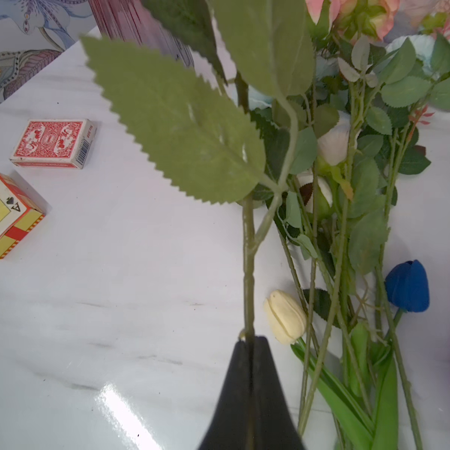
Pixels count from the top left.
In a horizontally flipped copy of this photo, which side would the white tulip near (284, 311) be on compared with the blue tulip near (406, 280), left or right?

right

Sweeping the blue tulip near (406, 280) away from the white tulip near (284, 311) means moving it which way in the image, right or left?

right

